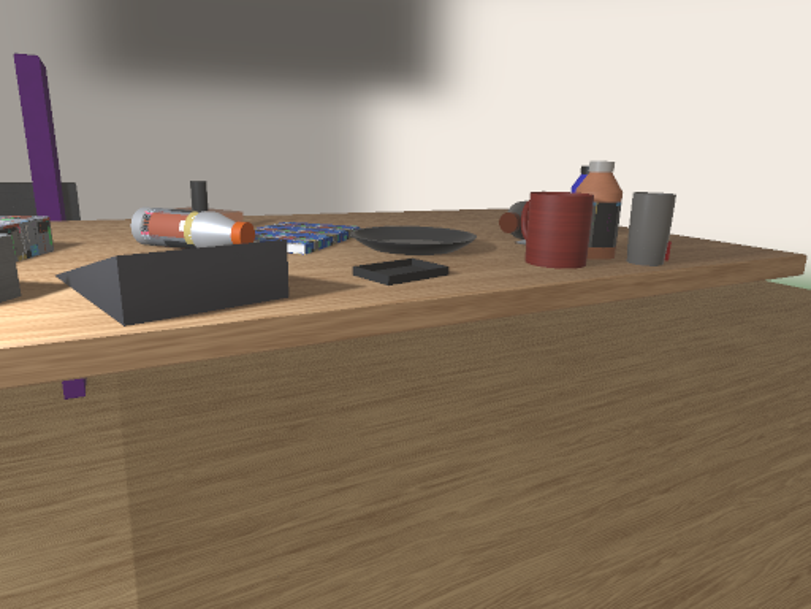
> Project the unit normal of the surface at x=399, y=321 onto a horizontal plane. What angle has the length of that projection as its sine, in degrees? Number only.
90
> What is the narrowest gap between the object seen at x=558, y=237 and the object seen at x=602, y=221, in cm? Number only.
2.2
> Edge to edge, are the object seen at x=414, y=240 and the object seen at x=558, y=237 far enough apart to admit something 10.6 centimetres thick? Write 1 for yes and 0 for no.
0
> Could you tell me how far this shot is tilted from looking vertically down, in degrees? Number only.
75
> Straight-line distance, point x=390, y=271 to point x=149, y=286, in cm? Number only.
25.3
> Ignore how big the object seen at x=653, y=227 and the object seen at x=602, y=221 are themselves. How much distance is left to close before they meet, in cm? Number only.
1.5
